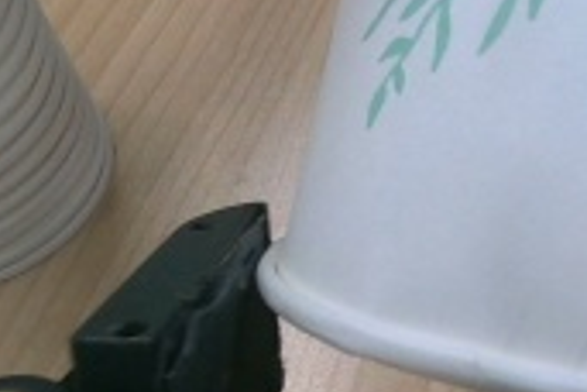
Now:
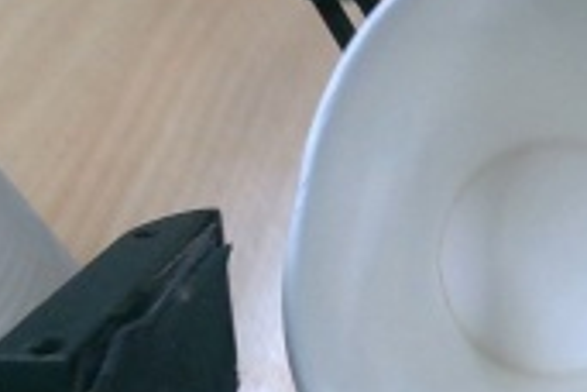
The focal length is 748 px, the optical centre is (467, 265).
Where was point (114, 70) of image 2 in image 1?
out of view
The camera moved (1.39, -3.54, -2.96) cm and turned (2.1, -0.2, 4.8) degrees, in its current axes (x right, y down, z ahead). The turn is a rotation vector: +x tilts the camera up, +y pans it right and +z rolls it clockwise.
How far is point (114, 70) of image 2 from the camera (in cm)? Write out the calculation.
Match in image 1: out of view, so can't triangulate
Depth ≈ 30.2 cm
